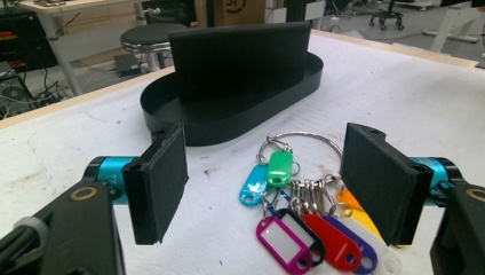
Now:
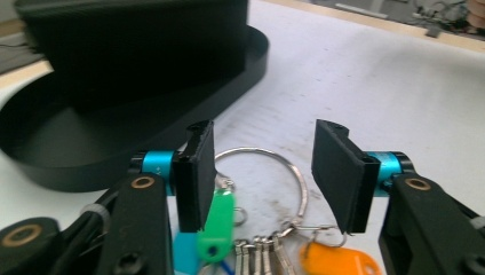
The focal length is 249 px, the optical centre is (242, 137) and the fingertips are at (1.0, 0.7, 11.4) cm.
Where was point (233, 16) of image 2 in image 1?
[298, 42]
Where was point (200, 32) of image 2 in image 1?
[273, 53]
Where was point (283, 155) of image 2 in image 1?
[329, 139]
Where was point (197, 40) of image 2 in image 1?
[270, 58]
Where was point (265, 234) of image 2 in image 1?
[313, 179]
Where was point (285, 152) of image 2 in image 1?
[331, 138]
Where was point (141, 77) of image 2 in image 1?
[227, 81]
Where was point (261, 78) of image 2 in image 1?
[315, 90]
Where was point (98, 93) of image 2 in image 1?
[198, 89]
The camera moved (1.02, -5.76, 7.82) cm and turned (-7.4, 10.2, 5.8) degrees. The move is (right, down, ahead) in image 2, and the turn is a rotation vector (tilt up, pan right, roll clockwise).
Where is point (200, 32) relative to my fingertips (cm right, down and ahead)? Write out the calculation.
Match in image 1: (273, 53)
Lens distortion: small
With the camera's turn undone = (273, 53) rotated by (7.4, -10.2, -5.8) degrees = (218, 15)
Disparity in x = 218 - 200 = 18 px
Pixels from centre = 218 - 242 = -24 px
Depth = (focal length * move right - pixels from centre * move ahead) / disparity = (249 * 1.02 - (-24) * 7.82) / 18 = (253.98 - (-187.68)) / 18 = 441.66 / 18 = 24.5 cm
Right of the camera = (x - centre x) * depth / focal length = (200 - 242) * 24.5 / 249 = -4.1 cm
Down from the camera = (y - centre y) * depth / focal length = (32 - 137) * 24.5 / 249 = -10.3 cm
From the fingertips = (right, down, depth) - fingertips = (-4.1, -10.3, 24.5) - (1.0, 0.7, 11.4) = (-5.1, -11.0, 13.1) cm
Would the fingertips close on that exact spot? no
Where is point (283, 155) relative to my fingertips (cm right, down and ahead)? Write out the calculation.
Match in image 1: (329, 139)
Lens distortion: small
With the camera's turn undone = (329, 139) rotated by (7.4, -10.2, -5.8) degrees = (280, 101)
Disparity in y = 101 - 155 = -54 px
Pixels from centre = 101 - 137 = -36 px
Depth = (focal length * move down - pixels from centre * move ahead) / disparity = (249 * (-5.76) - (-36) * 7.82) / (-54) = (-1434.24 - (-281.52)) / (-54) = -1152.72 / (-54) = 21.3 cm
Right of the camera = (x - centre x) * depth / focal length = (283 - 242) * 21.3 / 249 = 3.5 cm
Down from the camera = (y - centre y) * depth / focal length = (155 - 137) * 21.3 / 249 = 1.5 cm
From the fingertips = (right, down, depth) - fingertips = (3.5, 1.5, 21.3) - (1.0, 0.7, 11.4) = (2.5, 0.8, 9.9) cm
Would the fingertips close on that exact spot? no
